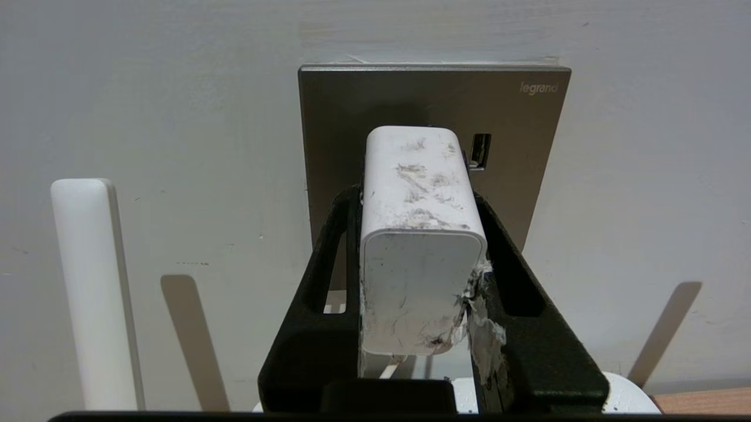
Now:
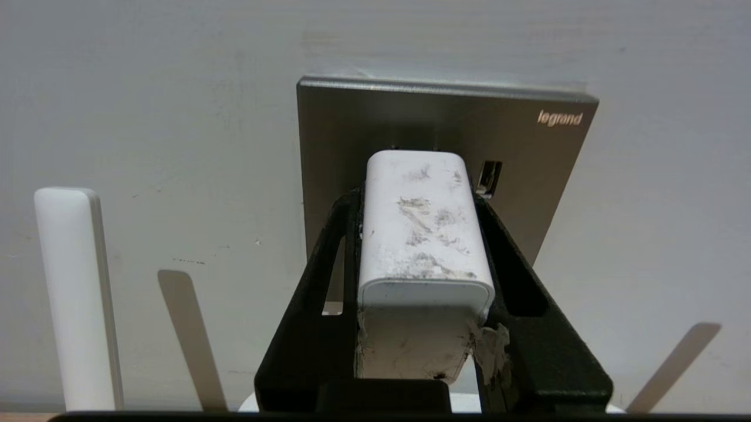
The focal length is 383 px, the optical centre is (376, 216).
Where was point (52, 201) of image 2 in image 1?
[70, 191]
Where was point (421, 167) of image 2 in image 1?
[417, 140]
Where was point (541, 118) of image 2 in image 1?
[522, 89]
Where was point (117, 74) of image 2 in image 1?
[121, 76]
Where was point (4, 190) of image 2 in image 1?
[3, 203]
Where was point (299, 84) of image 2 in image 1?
[300, 70]
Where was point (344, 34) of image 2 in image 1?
[338, 24]
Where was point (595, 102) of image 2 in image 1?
[568, 71]
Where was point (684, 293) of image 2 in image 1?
[665, 254]
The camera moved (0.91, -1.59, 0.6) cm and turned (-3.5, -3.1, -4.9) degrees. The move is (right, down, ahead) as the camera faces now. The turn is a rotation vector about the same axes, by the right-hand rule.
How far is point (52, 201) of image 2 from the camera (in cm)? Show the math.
Same point in image 1: (70, 191)
Lens distortion: small
Without the rotation = (70, 191) rotated by (3.5, 3.1, 4.9) degrees = (104, 144)
Disparity in y = 144 - 201 = -57 px
Pixels from centre = 144 - 216 = -72 px
Depth = (focal length * move down - pixels from centre * move ahead) / disparity = (383 * (-1.59) - (-72) * 0.6) / (-57) = (-608.97 - (-43.2)) / (-57) = -565.77 / (-57) = 9.9 cm
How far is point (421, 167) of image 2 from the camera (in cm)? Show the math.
Same point in image 1: (417, 140)
Lens distortion: small
Without the rotation = (417, 140) rotated by (3.5, 3.1, 4.9) degrees = (446, 119)
Disparity in y = 119 - 167 = -48 px
Pixels from centre = 119 - 216 = -97 px
Depth = (focal length * move down - pixels from centre * move ahead) / disparity = (383 * (-1.59) - (-97) * 0.6) / (-48) = (-608.97 - (-58.2)) / (-48) = -550.77 / (-48) = 11.5 cm
